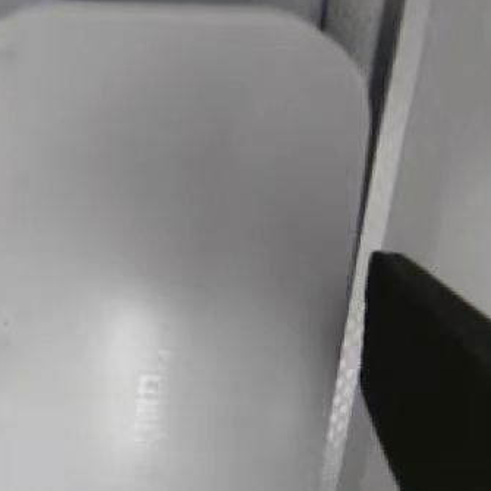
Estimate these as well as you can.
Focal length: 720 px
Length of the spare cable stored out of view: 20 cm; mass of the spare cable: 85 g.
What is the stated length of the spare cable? 20 cm
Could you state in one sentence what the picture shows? The picture shows a close view of a smooth grey panel with a rounded corner, bordered by a pale strip, with a black, tapered object at the right.
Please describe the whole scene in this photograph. A large, smooth grey surface with a rounded corner fills most of the view, with a bright reflection and faint, pale markings near the bottom. A light, textured strip runs along its right side, beside another plain grey surface. A dark, pointed object extends into the view from the right edge.
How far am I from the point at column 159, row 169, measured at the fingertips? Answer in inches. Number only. 1.0
